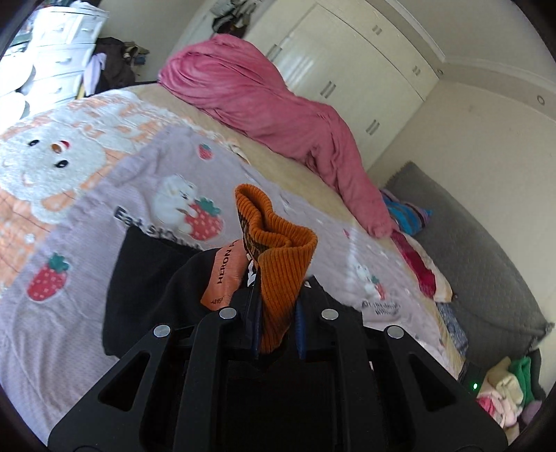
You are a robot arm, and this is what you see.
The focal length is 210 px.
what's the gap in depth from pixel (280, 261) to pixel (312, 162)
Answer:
1231 millimeters
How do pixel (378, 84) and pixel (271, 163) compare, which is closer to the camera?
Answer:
pixel (271, 163)
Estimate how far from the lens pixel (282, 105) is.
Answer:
1010 millimeters
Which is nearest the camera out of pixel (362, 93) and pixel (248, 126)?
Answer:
pixel (248, 126)
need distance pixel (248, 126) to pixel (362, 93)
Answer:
2099 millimeters
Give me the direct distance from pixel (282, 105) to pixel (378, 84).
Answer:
2085 millimeters
